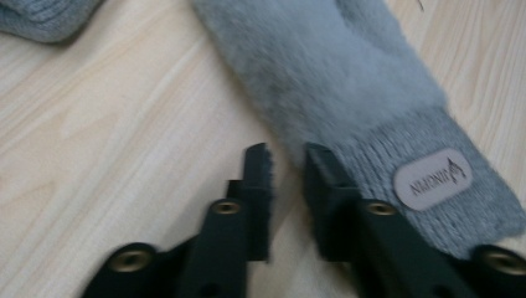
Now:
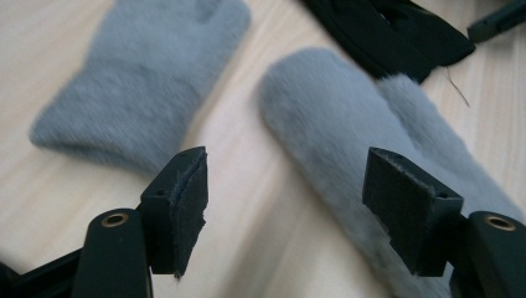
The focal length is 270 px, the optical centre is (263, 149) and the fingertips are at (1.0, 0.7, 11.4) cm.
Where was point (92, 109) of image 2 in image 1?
out of view
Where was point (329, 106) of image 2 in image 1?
out of view
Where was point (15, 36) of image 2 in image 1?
out of view
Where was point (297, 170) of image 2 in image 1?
[219, 53]
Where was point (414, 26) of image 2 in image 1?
out of view
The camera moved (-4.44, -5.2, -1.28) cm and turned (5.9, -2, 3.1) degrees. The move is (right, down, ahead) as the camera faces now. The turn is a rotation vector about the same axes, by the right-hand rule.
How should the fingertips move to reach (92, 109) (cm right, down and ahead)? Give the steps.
Match in image 1: out of view, so can't triangulate
Depth ≈ 14.6 cm
Right of the camera = (x − centre x) × depth / focal length = (92 − 263) × 14.6 / 270 = -9.2 cm
Down from the camera = (y − centre y) × depth / focal length = (109 − 149) × 14.6 / 270 = -2.2 cm
From the fingertips = (right, down, depth) − fingertips = (-9.2, -2.2, 14.6) − (1.0, 0.7, 11.4) = (-10.2, -2.9, 3.2) cm
Would closing now pinch that exact spot? no
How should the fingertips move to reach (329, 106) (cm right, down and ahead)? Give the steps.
Match in image 1: out of view, so can't triangulate
Depth ≈ 16.7 cm
Right of the camera = (x − centre x) × depth / focal length = (329 − 263) × 16.7 / 270 = 4.1 cm
Down from the camera = (y − centre y) × depth / focal length = (106 − 149) × 16.7 / 270 = -2.7 cm
From the fingertips = (right, down, depth) − fingertips = (4.1, -2.7, 16.7) − (1.0, 0.7, 11.4) = (3.1, -3.4, 5.3) cm
Would closing now pinch that exact spot? no
